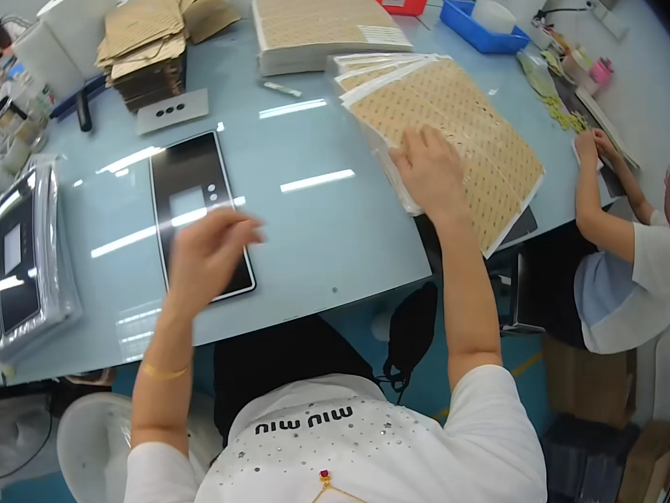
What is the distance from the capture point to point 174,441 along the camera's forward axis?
0.851 feet

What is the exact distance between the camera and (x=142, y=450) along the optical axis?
21.0cm

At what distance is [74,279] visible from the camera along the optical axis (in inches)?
12.98

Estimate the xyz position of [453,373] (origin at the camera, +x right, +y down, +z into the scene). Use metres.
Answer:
(0.172, 0.164, 0.362)

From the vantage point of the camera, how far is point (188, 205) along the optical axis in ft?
1.323

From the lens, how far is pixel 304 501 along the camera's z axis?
0.163 meters

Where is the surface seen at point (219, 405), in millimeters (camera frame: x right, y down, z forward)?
(-232, 317, 511)

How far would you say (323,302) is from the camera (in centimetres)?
38.8

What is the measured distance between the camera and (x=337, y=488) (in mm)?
176

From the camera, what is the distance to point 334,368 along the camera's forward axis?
0.591 metres

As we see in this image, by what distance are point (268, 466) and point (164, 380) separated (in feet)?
0.493

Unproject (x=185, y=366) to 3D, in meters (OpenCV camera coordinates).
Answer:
(-0.167, 0.129, 0.284)

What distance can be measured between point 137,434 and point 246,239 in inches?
10.85

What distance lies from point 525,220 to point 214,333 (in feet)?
1.985

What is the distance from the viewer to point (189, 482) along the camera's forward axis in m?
0.203
